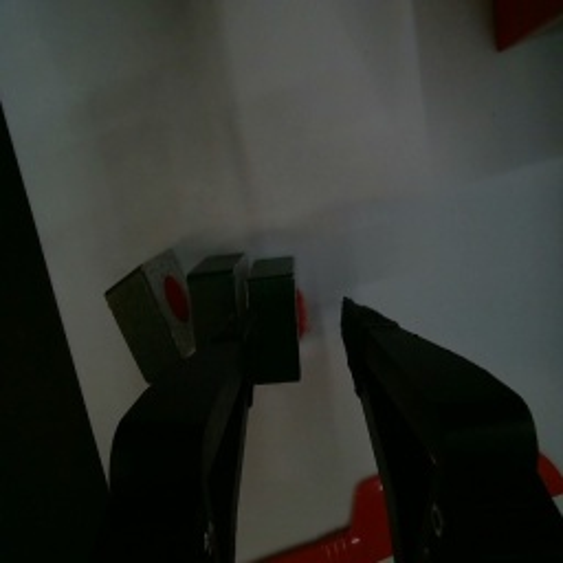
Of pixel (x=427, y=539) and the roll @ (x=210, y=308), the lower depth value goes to pixel (x=427, y=539).
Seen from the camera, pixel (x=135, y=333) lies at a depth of 15.8 centimetres.
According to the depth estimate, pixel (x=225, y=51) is 16.8 centimetres from the camera.
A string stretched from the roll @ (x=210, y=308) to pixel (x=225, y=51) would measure 9.5 centimetres.
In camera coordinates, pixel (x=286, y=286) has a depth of 15.2 centimetres.
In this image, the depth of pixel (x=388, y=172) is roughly 17.7 centimetres.
